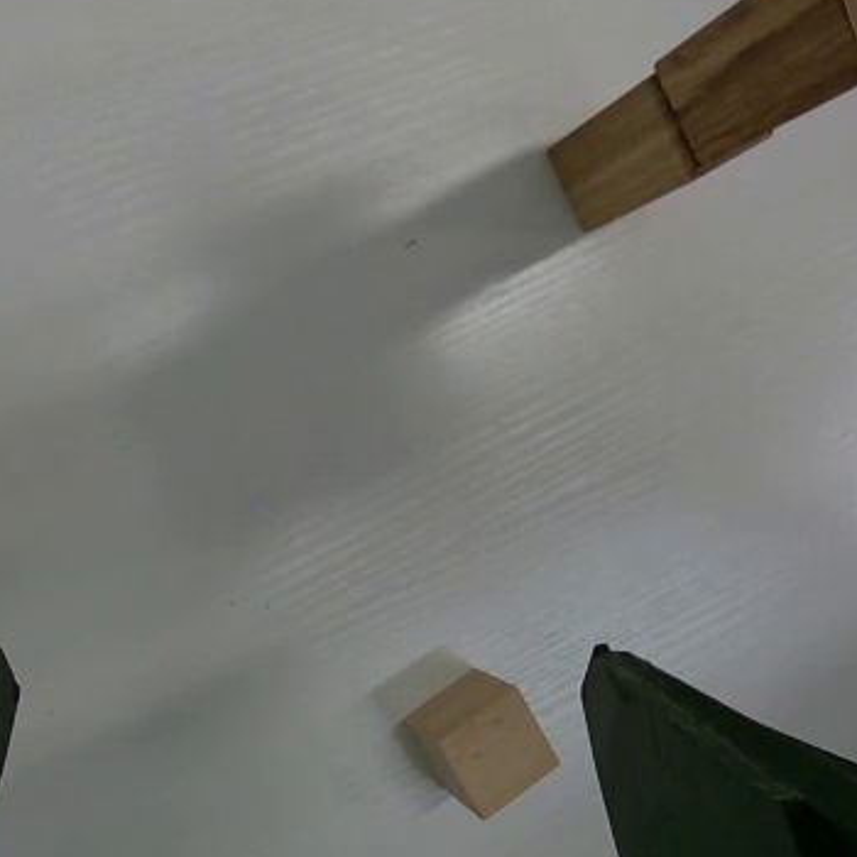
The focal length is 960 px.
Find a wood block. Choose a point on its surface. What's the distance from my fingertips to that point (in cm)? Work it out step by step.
Where the fingertips would meet: at (293, 671), depth: about 14.9 cm
Wood block: at (478, 733), depth: about 28.1 cm
Forward = object depth - fingertip depth = 28.1 - 14.9 = 13.2 cm
Right of the fingertips: about 4.8 cm
Down from the fingertips: about 3.4 cm
Straight-line distance = sqrt(forward^2 + right^2 + down^2) = sqrt(13.2^2 + 4.8^2 + 3.4^2) = 14.5 cm
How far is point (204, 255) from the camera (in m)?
0.280
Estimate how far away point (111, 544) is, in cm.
27.7
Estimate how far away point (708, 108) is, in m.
0.241
